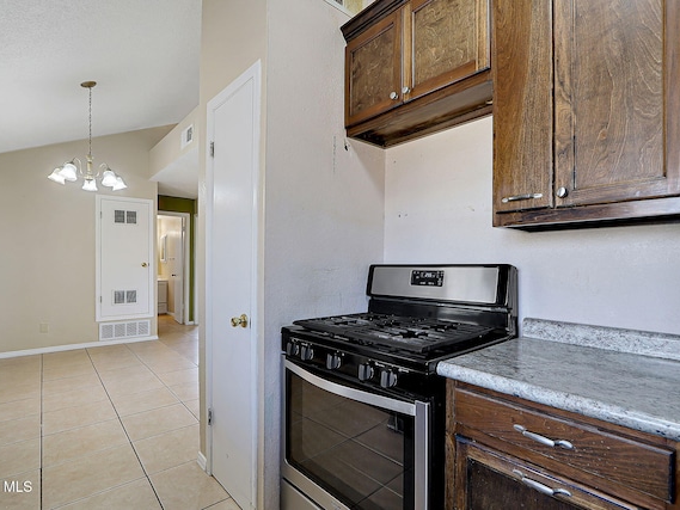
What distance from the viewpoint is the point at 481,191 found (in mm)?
1735

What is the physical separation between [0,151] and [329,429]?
506 cm

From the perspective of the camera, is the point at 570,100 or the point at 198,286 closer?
the point at 570,100

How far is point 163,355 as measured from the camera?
4590mm

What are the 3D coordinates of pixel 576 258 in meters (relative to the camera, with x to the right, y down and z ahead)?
(0.93, 0.01, 1.45)

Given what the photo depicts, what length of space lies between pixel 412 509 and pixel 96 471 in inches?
77.0

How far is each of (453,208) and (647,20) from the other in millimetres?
959

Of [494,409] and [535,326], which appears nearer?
[494,409]

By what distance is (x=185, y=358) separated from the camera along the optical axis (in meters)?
4.43

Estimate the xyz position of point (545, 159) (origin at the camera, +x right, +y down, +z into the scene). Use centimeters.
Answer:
(67, -31, 121)

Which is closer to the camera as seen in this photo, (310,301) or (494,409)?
(494,409)

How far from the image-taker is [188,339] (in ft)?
18.1

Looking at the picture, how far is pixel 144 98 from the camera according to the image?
11.9 feet

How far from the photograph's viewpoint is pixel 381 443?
1217 millimetres

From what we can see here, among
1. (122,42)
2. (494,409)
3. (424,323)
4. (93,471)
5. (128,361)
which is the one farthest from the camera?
(128,361)

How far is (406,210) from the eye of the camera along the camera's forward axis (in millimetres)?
2036

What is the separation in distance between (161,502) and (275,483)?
2.23 feet

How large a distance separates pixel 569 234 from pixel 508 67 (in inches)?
27.0

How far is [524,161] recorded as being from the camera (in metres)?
1.26

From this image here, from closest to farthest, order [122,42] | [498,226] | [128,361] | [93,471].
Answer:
[498,226] → [93,471] → [122,42] → [128,361]

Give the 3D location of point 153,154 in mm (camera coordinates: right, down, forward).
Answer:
(-2774, -1490, 5285)

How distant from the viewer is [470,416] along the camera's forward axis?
1.05 metres

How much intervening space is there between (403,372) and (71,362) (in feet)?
15.4
